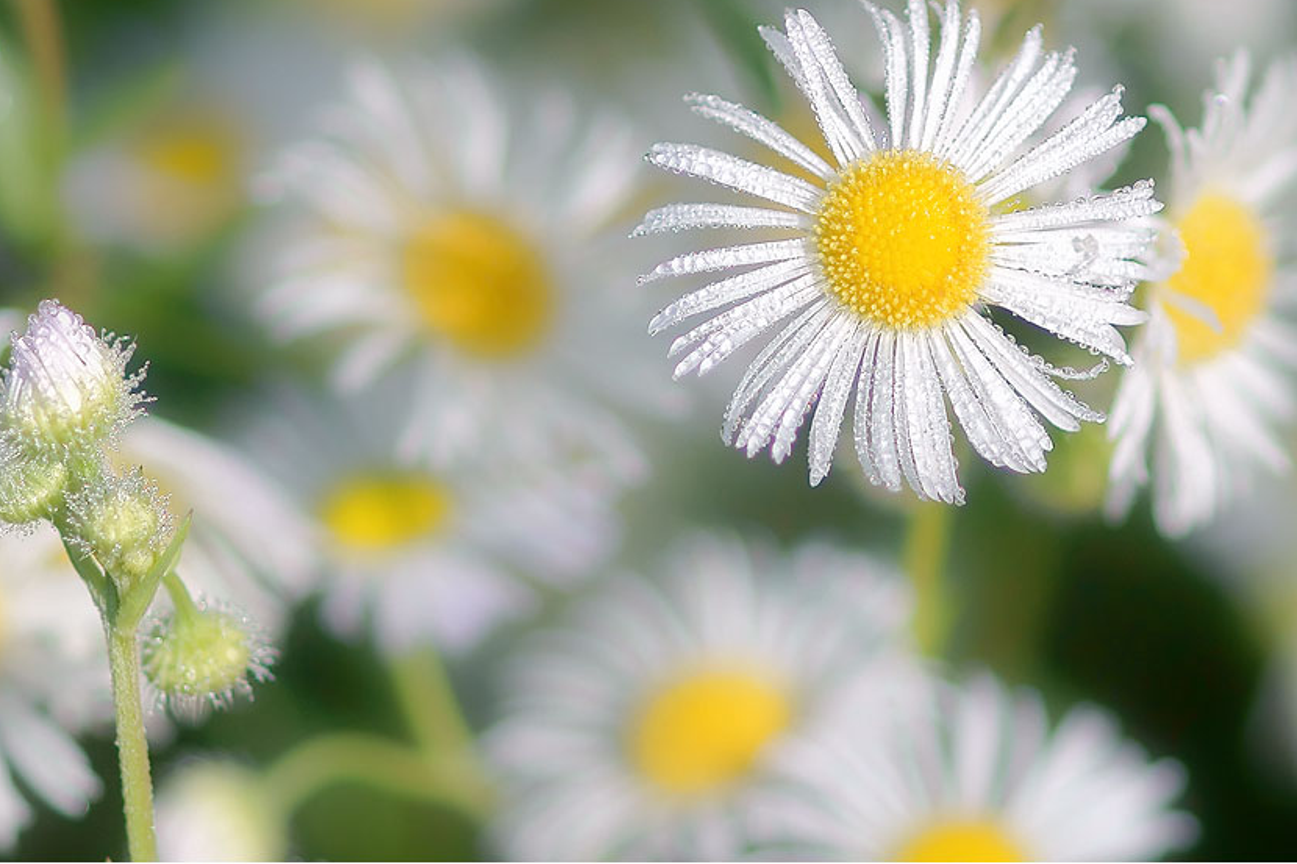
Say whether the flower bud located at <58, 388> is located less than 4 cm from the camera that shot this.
No.

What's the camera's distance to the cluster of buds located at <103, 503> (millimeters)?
Looks like 94 mm.

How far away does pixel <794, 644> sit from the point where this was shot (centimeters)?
The camera is 15.0 cm from pixel <794, 644>.

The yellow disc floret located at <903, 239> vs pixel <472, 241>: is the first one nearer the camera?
Yes.

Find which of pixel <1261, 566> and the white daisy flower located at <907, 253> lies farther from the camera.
It's pixel <1261, 566>.

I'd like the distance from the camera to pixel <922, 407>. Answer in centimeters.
I'd say 10.3 cm.

